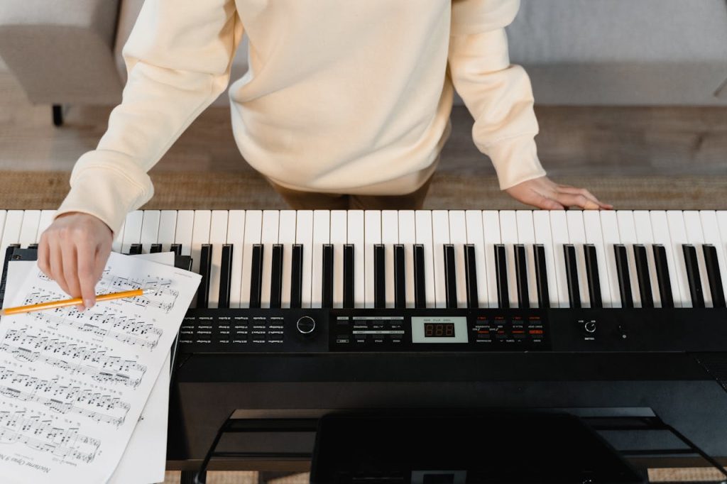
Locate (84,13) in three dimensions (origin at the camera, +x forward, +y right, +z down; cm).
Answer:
(161, -80, -66)

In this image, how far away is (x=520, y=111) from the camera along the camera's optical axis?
1.07 m

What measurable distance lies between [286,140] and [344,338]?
42 cm

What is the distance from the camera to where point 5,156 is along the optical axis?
1.96 meters

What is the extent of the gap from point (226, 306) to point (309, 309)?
0.47 feet

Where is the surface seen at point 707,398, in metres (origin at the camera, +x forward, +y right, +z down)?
(0.91, 0.56, 0.26)

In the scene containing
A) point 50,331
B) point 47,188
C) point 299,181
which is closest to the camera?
point 50,331

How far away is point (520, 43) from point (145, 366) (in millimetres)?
1408

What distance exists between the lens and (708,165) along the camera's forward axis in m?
1.99

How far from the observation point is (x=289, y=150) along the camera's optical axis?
1121 mm

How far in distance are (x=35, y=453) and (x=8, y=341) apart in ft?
0.59

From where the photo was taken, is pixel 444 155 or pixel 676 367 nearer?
pixel 676 367

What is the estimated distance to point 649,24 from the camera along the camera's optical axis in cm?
170

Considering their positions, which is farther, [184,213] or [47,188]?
[47,188]

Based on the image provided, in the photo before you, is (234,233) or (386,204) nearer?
(234,233)

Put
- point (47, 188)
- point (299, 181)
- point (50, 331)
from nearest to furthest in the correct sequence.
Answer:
1. point (50, 331)
2. point (299, 181)
3. point (47, 188)

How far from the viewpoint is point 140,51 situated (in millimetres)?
843

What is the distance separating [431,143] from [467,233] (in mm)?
242

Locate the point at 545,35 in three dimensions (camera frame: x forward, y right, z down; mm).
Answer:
(1698, 555, -628)

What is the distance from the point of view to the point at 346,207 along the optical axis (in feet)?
4.81

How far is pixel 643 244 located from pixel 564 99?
95 cm

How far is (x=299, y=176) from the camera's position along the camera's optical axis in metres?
1.17

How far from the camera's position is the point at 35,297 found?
2.94 ft
